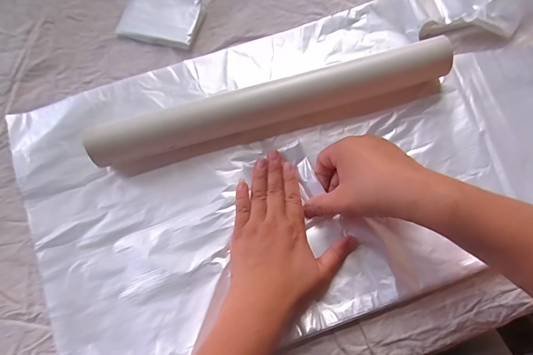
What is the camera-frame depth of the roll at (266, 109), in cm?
35.3
